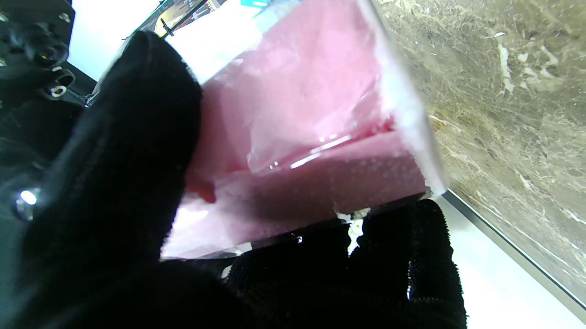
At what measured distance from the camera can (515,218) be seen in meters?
0.321

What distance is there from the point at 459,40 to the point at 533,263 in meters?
0.401

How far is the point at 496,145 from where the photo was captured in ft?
0.820

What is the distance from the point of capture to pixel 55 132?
6.29 inches

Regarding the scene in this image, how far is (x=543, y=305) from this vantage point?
39.0 cm

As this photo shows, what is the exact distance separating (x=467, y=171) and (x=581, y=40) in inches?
9.82

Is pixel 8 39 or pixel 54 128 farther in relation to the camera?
pixel 54 128

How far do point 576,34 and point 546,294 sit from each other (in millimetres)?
465

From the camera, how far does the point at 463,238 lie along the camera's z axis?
492 millimetres

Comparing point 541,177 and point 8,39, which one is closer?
point 8,39

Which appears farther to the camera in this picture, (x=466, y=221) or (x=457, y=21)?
(x=466, y=221)

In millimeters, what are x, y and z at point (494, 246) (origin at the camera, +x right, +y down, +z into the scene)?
(369, 145, 462)

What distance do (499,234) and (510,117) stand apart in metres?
0.324

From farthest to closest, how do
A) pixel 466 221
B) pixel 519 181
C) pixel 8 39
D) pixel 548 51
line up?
1. pixel 466 221
2. pixel 519 181
3. pixel 548 51
4. pixel 8 39

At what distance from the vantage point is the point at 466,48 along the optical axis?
193 mm

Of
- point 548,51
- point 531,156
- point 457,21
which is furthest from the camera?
point 531,156

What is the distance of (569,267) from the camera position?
0.289 meters

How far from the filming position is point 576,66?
0.440 feet

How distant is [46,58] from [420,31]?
26.9 cm

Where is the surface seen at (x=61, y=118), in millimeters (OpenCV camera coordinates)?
(-153, -32, 160)

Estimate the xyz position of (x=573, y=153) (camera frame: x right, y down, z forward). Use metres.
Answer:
(0.199, -0.011, 0.176)

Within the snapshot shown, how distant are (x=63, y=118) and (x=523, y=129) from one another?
0.340 meters

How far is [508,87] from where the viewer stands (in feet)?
0.607
